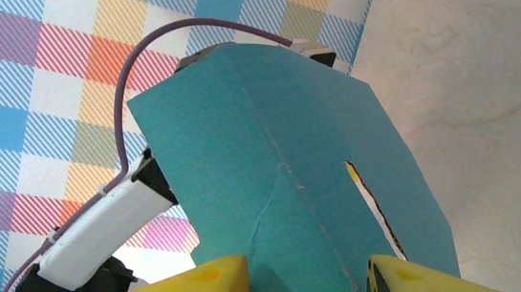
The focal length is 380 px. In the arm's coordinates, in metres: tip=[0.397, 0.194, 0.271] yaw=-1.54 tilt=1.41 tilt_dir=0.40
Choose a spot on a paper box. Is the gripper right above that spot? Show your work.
Paper box: pixel (253, 131)
Going straight down, the gripper lands at: (321, 276)
Error right in the image ≈ 0.010 m (as if seen from straight overhead; perspective puts the point's pixel left of the landing spot)
Error up in the image ≈ 0.033 m
Image right, in the arm's axes = (cos(yaw), sin(yaw)) = (cos(-1.54), sin(-1.54)) = (0.031, -1.000)
Image up, in the arm's axes = (-sin(yaw), cos(yaw)) = (1.000, 0.031)
Move = error right × image right + error up × image up = 0.010 × (0.031, -1.000) + 0.033 × (1.000, 0.031) = (0.033, -0.009) m
New position = tip + move = (0.397, 0.194) + (0.033, -0.009) = (0.430, 0.185) m
Distance to move = √(0.033² + (-0.009)²) = 0.034 m
Lined up (within 0.02 m)? 0.034 ≥ 0.02, so no
